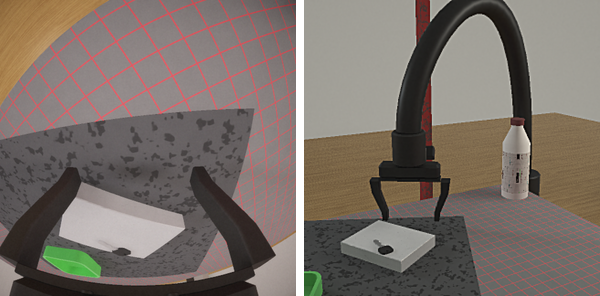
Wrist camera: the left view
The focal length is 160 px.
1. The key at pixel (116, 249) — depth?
17.7cm
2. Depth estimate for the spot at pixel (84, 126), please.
11.6cm
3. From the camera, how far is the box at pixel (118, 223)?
14.6cm
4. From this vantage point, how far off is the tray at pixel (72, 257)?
21.9cm
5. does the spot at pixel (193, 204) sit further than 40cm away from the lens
No
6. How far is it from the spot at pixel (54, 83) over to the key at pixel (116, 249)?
19.6cm
